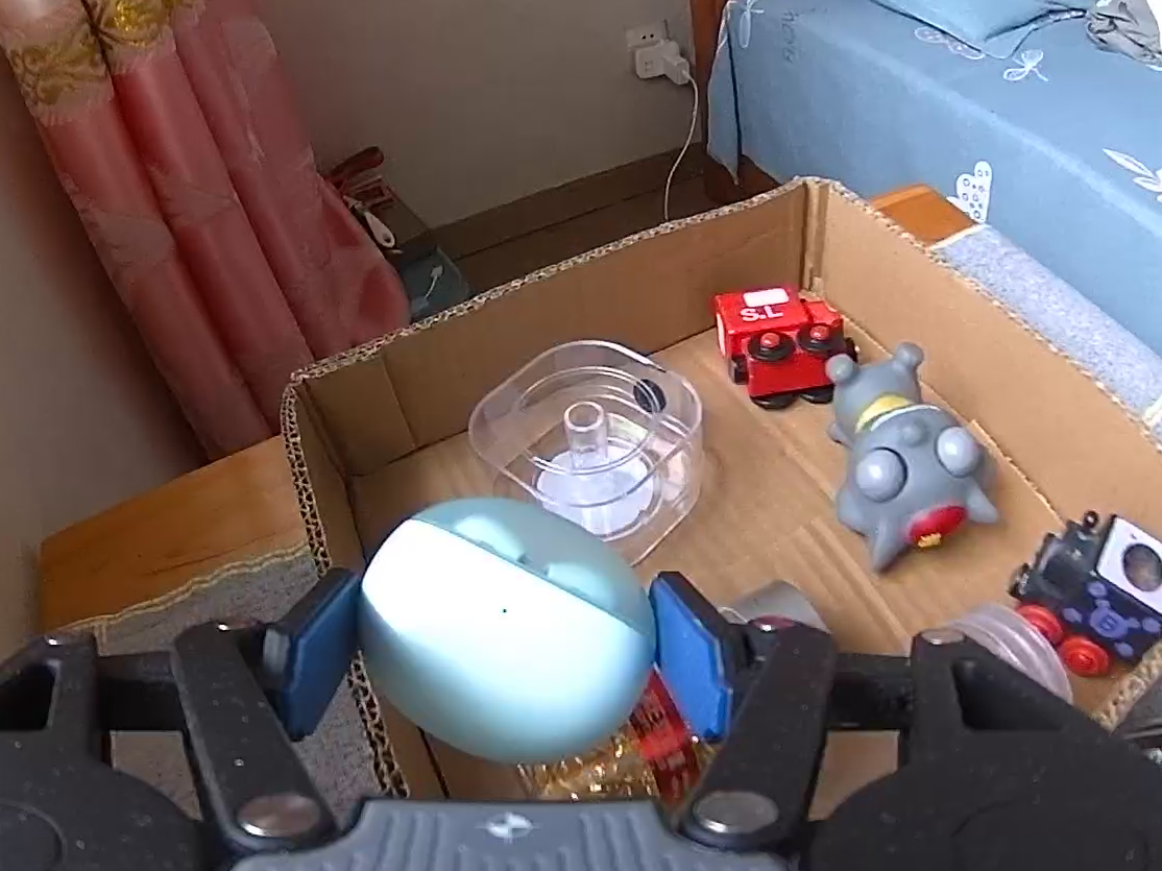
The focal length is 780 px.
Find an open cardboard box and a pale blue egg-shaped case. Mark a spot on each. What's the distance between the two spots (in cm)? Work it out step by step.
Open cardboard box: pixel (977, 354), depth ≈ 26.3 cm
Pale blue egg-shaped case: pixel (502, 626), depth ≈ 13.2 cm
Offset across the image ≈ 19.3 cm
Depth offset = 26.3 - 13.2 = 13.1 cm
Straight-line distance = sqrt(offset across the image^2 + depth offset^2) = sqrt(19.3^2 + 13.1^2) = 23.3 cm
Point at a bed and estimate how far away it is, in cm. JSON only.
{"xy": [1091, 120], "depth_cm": 66.3}
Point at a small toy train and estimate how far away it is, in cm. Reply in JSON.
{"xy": [1112, 589], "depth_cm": 17.2}
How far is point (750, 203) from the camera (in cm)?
32.4
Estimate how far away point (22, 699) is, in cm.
7.8
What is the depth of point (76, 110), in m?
0.453
